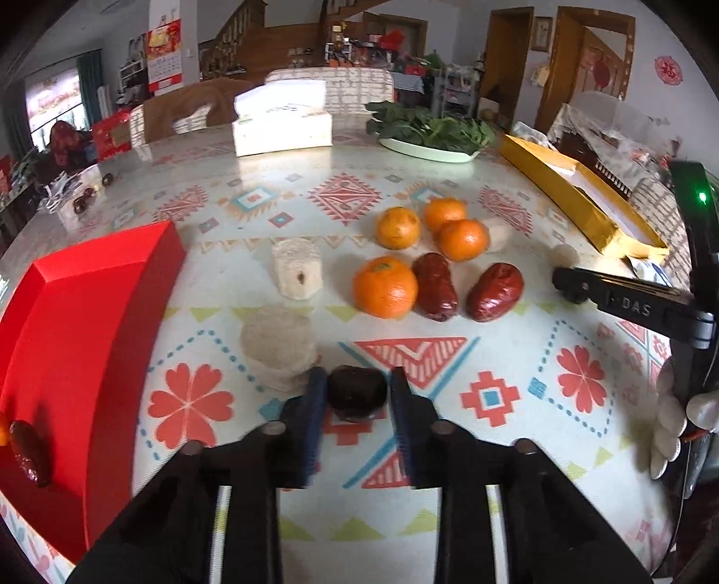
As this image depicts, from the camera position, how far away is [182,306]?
0.160m

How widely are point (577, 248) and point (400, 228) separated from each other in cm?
23.2

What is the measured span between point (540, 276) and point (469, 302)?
0.101 metres

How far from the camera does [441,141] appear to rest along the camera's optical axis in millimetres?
327

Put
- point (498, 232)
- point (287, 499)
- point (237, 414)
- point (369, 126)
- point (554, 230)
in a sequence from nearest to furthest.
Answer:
point (287, 499)
point (237, 414)
point (498, 232)
point (554, 230)
point (369, 126)

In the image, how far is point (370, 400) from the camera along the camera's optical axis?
10.9 centimetres

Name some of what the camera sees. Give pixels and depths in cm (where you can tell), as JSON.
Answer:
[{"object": "fruit", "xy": [277, 351], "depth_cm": 11.2}, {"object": "red box", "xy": [86, 324]}, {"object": "dark red date", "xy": [356, 392], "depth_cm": 10.9}]

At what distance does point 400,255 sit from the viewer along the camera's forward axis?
0.662 ft

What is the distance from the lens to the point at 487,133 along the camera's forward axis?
1.113 feet

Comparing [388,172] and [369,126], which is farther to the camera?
[369,126]

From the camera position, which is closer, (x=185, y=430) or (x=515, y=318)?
(x=185, y=430)

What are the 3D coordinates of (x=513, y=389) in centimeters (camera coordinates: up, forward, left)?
(-5.0, 13.5, -8.9)

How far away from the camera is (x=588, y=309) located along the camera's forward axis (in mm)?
180

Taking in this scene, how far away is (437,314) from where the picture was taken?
151 mm

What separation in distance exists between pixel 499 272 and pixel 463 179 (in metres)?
0.217

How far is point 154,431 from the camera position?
10.6 centimetres

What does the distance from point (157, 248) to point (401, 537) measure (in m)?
0.215

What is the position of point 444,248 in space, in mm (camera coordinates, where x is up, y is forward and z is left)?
(39, 192, -63)
